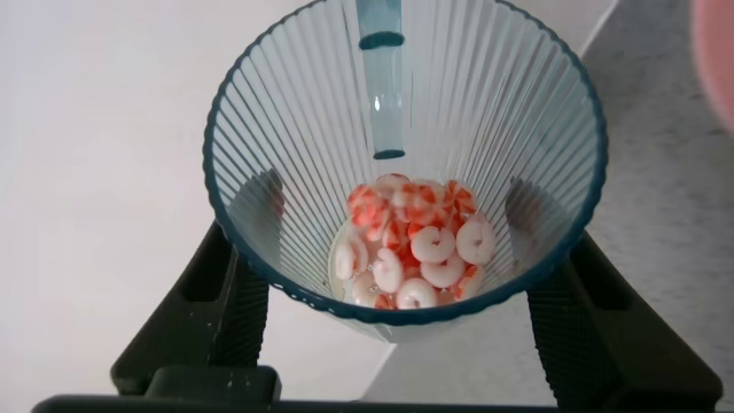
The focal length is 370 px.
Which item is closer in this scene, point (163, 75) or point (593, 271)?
point (593, 271)

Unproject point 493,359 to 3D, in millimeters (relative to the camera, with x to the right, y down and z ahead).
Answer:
(146, 169, 403)

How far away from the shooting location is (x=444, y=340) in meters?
0.514

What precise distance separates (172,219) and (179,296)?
1.022 ft

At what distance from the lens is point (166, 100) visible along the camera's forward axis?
296mm

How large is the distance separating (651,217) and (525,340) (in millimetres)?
174

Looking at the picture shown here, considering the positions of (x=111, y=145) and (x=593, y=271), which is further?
(x=111, y=145)

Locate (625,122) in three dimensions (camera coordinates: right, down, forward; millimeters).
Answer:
(171, -53, 236)

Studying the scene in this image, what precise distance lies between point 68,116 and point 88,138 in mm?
21

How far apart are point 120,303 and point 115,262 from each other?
6.0cm

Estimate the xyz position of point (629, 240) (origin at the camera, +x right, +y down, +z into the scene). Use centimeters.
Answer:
(17.8, 2.3, 24.3)

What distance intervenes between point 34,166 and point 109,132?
7.6cm

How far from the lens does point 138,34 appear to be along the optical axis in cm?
27.4

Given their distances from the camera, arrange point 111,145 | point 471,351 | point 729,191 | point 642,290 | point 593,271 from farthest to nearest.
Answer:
point 471,351
point 111,145
point 642,290
point 729,191
point 593,271

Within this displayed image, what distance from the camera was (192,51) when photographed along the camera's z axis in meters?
0.279

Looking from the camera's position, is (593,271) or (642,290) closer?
(593,271)

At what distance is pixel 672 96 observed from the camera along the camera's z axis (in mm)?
209

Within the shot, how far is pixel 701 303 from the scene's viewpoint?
20.6 centimetres

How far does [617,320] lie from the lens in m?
0.073

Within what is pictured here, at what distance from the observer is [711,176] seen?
19.5 cm

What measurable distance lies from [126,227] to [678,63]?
442 millimetres

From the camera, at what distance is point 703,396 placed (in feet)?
0.201

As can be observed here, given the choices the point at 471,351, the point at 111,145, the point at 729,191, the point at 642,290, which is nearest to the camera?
the point at 729,191
